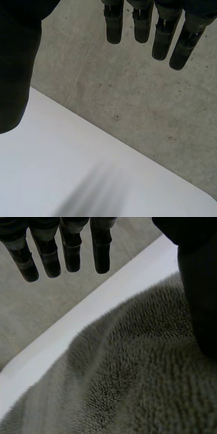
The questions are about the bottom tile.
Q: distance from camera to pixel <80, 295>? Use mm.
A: Around 572 millimeters
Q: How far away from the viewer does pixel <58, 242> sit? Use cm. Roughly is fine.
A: Around 51 centimeters
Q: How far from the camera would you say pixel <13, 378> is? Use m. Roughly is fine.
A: Around 0.42 meters
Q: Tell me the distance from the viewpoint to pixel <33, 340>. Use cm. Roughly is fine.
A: Around 56 centimeters
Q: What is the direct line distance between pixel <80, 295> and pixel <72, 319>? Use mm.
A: Around 109 millimeters
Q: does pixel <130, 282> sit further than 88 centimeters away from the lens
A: No
